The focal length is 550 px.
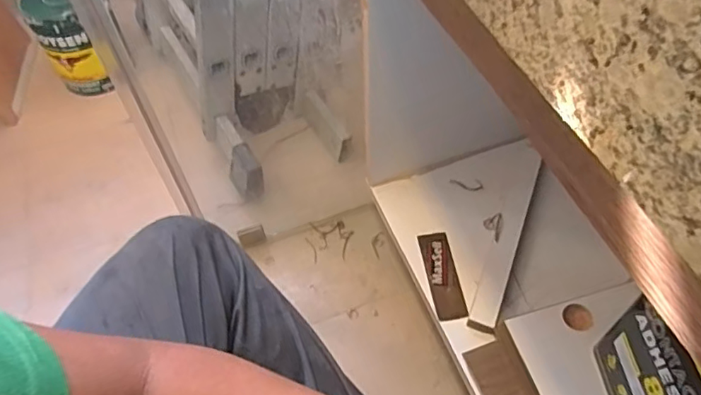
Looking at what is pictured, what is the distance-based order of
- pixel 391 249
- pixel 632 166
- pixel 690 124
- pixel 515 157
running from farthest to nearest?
pixel 391 249, pixel 515 157, pixel 632 166, pixel 690 124

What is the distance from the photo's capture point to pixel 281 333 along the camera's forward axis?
622 mm

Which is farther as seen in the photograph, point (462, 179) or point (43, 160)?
point (43, 160)

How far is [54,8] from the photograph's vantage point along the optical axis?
1.141 meters

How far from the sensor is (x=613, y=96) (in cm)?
23.4

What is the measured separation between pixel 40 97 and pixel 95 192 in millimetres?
356

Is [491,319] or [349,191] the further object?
[349,191]

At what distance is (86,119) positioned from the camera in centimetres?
125.0

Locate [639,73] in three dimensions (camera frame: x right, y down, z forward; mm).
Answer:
(114, -49, 215)

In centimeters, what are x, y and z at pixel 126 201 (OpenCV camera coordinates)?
(-45.5, 0.9, 111.7)

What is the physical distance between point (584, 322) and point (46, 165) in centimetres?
109.4

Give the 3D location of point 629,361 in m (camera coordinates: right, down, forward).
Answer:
(0.291, 0.171, 0.572)

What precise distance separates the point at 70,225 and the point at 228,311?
673 mm

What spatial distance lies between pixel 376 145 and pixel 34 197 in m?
0.733

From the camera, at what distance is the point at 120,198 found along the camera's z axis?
1.115m

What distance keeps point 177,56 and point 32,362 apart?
3.607 feet

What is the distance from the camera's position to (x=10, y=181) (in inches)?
45.78

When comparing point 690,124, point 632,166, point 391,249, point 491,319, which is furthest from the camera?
point 391,249

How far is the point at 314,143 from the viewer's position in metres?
1.127

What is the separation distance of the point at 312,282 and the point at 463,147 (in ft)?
1.113

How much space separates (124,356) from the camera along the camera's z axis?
0.309 metres

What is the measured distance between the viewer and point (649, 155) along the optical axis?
225 mm

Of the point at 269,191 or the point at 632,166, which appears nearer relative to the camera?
the point at 632,166
